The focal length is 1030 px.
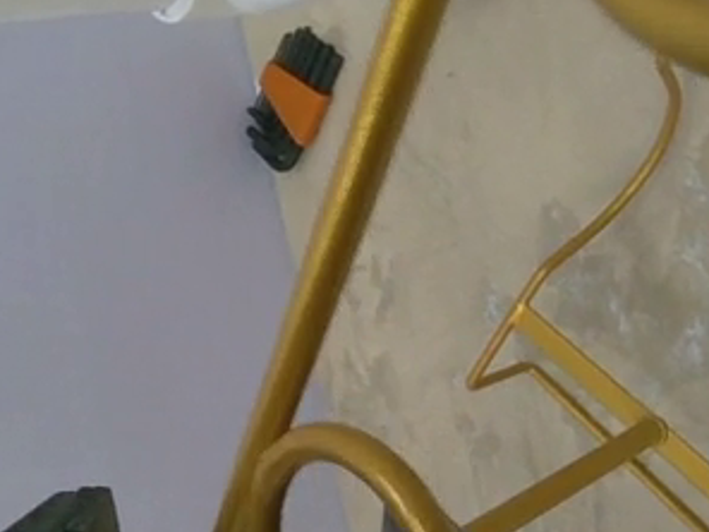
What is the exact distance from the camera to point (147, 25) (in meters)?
0.56

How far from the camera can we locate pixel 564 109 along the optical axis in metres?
0.46

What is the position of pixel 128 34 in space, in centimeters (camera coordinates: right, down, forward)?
(-12.1, -12.2, 54.9)

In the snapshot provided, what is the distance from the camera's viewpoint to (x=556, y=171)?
46.5 centimetres

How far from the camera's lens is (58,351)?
1.658ft

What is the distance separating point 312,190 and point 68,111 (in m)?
0.14

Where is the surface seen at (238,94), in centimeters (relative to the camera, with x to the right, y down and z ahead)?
(-6.7, -9.7, 59.3)

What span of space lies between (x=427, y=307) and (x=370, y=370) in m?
0.06

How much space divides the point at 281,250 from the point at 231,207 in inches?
1.59

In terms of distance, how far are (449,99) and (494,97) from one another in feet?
0.09

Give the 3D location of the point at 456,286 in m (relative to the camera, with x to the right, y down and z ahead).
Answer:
(0.050, 0.011, 0.517)

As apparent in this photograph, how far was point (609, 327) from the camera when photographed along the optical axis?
46.0cm

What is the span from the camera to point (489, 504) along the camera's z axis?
1.732 ft

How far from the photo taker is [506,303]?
49.6cm

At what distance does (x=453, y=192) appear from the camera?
0.51 m

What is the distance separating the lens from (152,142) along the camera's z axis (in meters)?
0.55
